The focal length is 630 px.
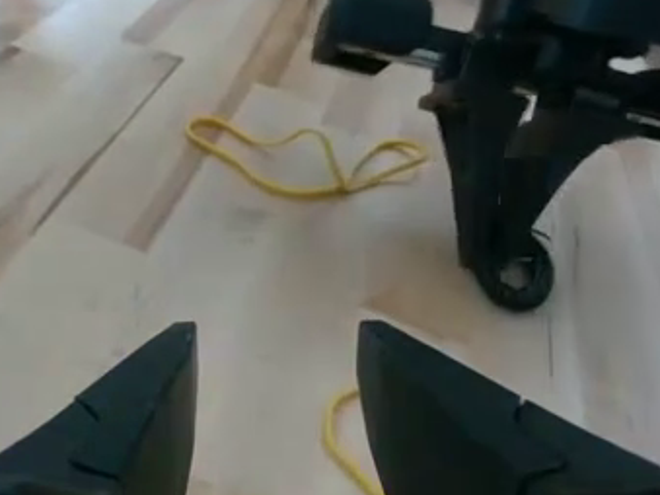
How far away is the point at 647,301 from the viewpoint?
31.6 centimetres

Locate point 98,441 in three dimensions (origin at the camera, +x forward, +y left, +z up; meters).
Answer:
(0.062, 0.024, -0.020)

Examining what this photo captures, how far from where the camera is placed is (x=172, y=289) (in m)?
0.239

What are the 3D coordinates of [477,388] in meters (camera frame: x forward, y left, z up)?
(0.083, -0.018, -0.018)

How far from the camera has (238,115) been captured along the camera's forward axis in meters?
0.338

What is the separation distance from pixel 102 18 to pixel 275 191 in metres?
0.182

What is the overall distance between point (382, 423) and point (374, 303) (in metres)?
0.169

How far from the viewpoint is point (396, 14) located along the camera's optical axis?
252 mm

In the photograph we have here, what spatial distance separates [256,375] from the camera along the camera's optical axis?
0.222m

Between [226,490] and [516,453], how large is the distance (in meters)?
0.141

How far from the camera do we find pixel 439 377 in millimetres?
87

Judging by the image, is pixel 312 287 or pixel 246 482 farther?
pixel 312 287

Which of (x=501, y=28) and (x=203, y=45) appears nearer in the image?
(x=501, y=28)

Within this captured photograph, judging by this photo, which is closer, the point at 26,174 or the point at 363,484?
the point at 363,484

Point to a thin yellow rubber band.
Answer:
(347, 464)

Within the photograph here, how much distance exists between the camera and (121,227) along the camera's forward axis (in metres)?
0.255

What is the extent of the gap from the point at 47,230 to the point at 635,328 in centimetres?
25.5

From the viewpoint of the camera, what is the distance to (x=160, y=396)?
73mm
